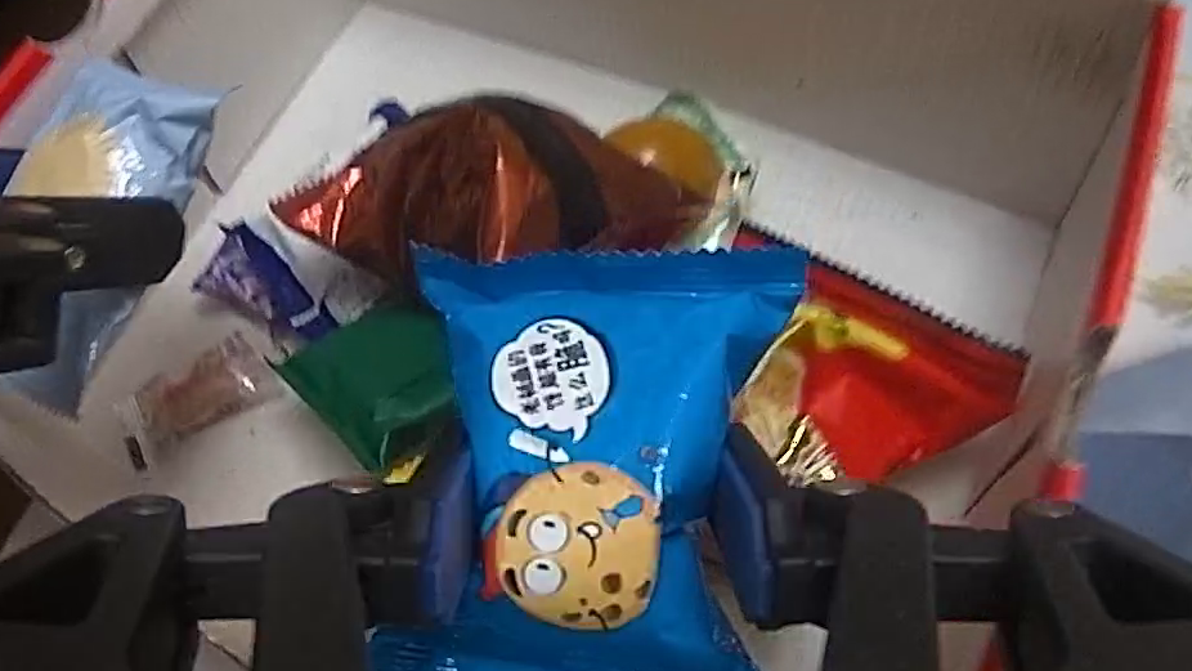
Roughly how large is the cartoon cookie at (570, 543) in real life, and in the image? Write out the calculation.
True size ≈ 2.4 cm
Opposite edges: (483, 535), (658, 553)
Apparent size = √((658 − 483)² + (553 − 535)²) = 176 px
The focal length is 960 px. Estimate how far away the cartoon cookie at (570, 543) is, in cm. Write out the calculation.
Distance from the camera = focal length × true size / apparent size = 960 × 2.4 / 176 = 13.1 cm
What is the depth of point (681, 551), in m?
0.13
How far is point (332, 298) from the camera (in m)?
0.29
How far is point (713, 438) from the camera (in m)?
0.13
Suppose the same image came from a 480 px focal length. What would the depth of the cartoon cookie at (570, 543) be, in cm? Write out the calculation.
Distance from the camera = focal length × true size / apparent size = 480 × 2.4 / 176 = 6.5 cm
